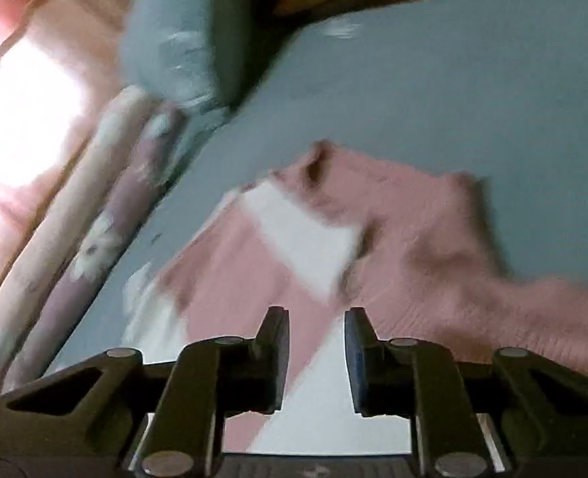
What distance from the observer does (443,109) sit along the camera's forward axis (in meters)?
0.299

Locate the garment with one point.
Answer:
(399, 255)

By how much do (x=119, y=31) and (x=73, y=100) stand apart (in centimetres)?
40.6

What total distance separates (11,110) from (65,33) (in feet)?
1.533

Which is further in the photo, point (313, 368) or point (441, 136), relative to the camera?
point (441, 136)

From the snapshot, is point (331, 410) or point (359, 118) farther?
point (359, 118)

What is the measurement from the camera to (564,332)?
0.145 metres

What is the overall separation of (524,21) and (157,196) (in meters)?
0.826

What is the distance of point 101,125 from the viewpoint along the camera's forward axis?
98.1 cm

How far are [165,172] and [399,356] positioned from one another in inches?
36.59

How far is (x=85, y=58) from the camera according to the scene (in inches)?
85.38

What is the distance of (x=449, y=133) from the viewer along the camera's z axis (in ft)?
0.919

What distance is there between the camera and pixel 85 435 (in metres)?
0.064

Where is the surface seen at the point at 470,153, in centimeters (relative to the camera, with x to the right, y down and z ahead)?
(9.4, -4.5, 25.3)

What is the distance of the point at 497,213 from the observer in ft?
0.701

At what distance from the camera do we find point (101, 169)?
979 millimetres

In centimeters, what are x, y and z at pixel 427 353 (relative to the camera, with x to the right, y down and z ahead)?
(2.6, 2.3, 9.6)

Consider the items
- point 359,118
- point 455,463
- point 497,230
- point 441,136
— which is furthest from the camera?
point 359,118
